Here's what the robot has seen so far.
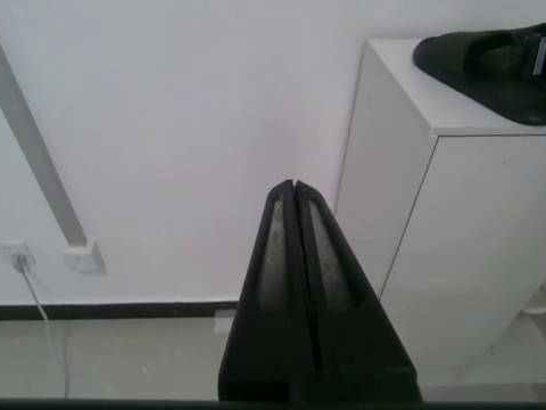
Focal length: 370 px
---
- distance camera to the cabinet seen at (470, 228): 39.0 cm.
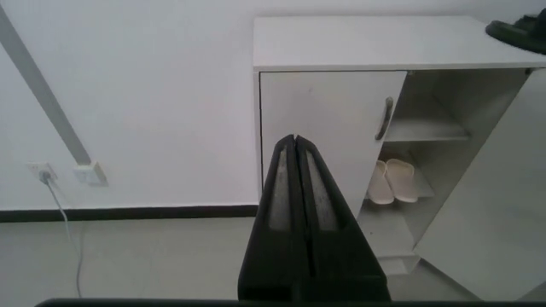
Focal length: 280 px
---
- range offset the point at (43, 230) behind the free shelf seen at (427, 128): 36.4 cm.
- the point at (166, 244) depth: 90.9 cm.
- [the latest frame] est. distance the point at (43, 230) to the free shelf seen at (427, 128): 120.3 cm.
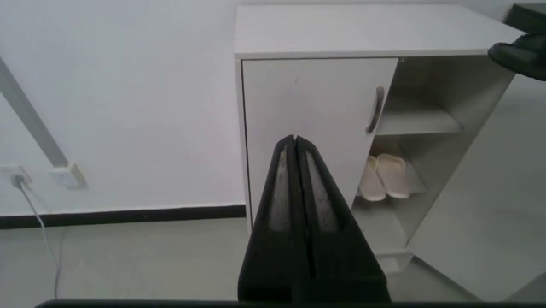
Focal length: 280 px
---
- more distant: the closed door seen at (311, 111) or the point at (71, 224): The point at (71, 224).
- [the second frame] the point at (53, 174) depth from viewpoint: 82.4 cm.
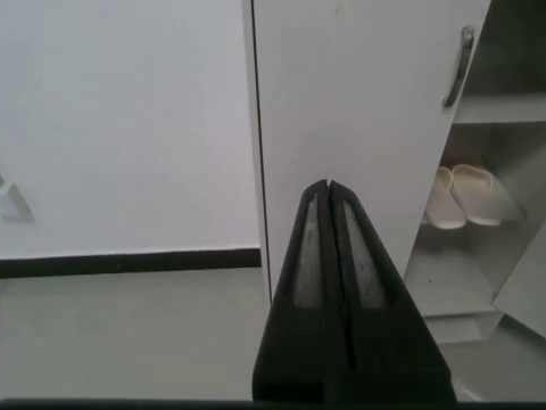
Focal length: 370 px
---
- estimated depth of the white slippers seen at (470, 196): 59.9 cm.
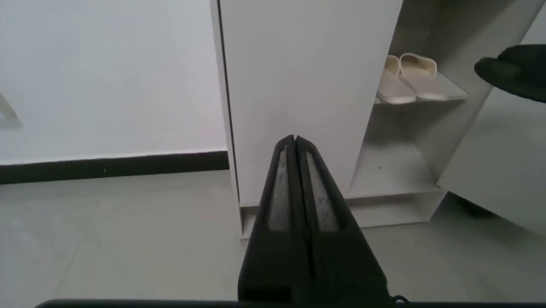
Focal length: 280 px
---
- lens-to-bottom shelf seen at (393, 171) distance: 60.3 cm.
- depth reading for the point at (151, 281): 55.1 cm.
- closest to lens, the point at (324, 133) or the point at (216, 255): The point at (324, 133).
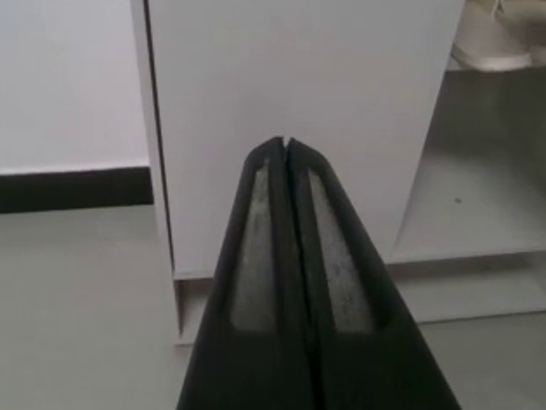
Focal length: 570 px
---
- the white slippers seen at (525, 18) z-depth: 51.9 cm.
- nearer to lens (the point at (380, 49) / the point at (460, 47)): The point at (380, 49).
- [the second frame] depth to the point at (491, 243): 59.1 cm.
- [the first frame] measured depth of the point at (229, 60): 50.5 cm.
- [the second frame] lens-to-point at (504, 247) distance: 57.3 cm.
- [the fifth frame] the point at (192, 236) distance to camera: 62.1 cm.
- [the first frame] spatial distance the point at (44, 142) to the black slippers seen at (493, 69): 61.1 cm.
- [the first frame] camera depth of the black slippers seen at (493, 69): 38.1 cm.
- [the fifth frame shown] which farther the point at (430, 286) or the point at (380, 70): The point at (430, 286).
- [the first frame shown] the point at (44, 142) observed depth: 56.9 cm.
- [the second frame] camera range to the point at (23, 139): 73.5 cm.
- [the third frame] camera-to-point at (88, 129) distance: 68.0 cm.
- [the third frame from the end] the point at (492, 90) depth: 51.2 cm.
